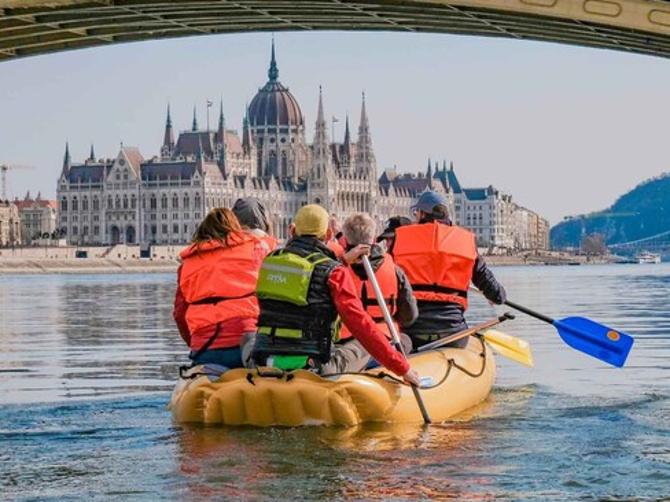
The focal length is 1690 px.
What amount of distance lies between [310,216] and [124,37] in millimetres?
46553

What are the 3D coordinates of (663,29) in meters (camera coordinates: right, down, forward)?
(8.27, -5.58, 42.23)

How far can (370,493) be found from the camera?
874 cm

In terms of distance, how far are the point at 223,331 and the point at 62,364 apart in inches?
289

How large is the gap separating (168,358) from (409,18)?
104 ft

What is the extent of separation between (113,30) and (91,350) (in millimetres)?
35806

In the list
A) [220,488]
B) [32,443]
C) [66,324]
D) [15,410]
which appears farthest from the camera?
[66,324]

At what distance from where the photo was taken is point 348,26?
181ft

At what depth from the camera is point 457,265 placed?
1366 centimetres

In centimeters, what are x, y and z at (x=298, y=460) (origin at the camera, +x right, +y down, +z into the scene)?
(-21, 124, 1006)

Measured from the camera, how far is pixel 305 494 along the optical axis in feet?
28.7

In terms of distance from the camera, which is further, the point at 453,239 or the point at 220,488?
the point at 453,239

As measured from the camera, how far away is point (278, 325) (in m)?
11.8

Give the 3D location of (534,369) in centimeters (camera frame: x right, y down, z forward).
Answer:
(207, 123, 1745)

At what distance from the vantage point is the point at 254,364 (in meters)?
12.1

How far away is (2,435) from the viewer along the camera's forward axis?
38.8 ft

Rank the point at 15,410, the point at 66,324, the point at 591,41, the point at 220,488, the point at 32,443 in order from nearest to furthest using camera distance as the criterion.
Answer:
the point at 220,488 → the point at 32,443 → the point at 15,410 → the point at 66,324 → the point at 591,41

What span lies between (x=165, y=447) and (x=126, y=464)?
29.0 inches

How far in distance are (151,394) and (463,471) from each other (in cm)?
581

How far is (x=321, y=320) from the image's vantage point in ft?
38.5

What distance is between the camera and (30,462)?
33.9 ft
